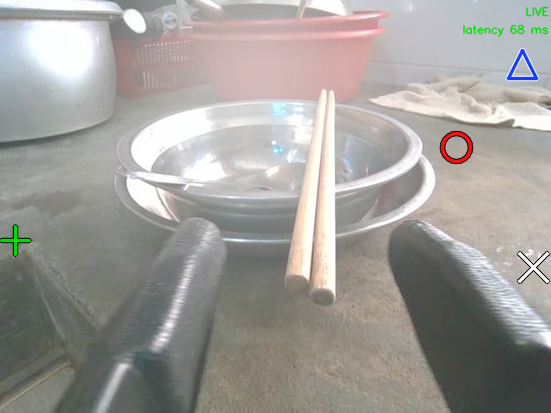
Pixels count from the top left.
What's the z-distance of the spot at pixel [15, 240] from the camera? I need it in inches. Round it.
8
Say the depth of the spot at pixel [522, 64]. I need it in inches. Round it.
19
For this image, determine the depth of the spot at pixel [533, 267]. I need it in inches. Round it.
7
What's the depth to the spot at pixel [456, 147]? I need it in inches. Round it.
13
